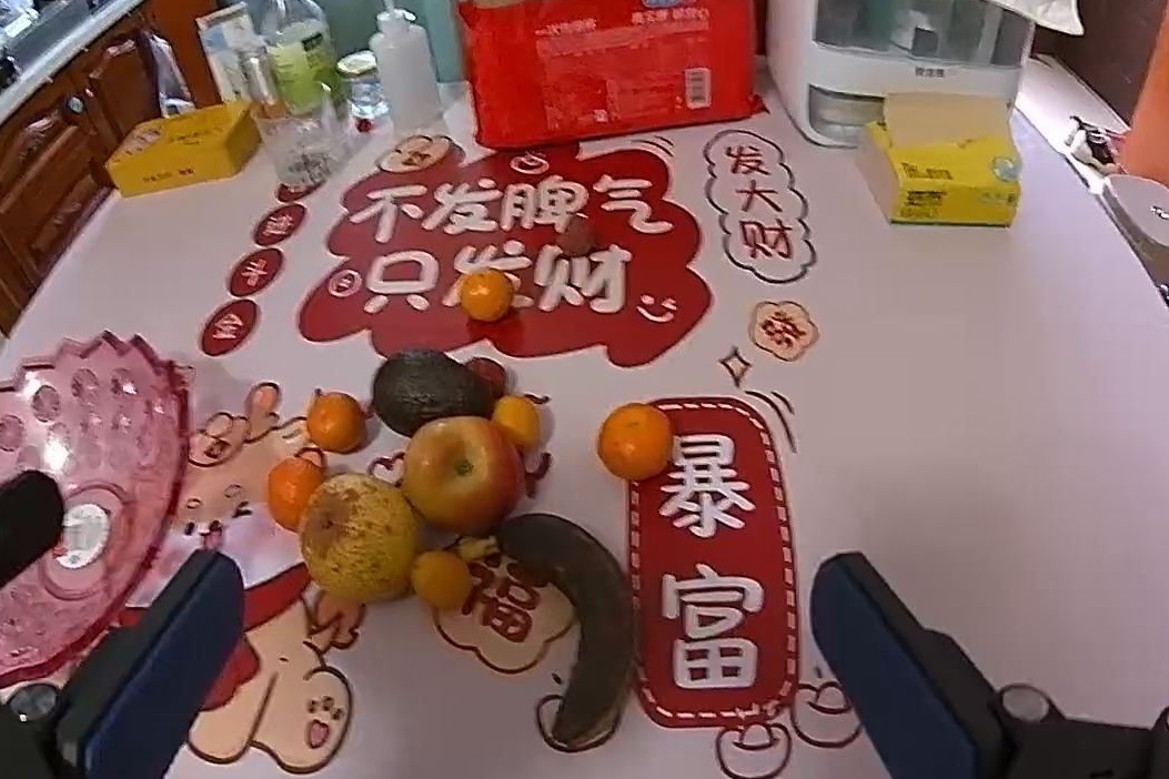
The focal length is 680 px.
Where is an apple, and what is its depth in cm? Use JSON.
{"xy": [460, 464], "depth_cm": 37.0}
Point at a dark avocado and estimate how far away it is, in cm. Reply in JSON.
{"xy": [416, 388], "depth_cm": 41.2}
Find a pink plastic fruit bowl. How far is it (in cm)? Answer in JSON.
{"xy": [96, 414], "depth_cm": 45.4}
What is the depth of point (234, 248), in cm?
61.5
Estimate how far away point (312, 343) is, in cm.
51.6
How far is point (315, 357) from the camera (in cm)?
50.5
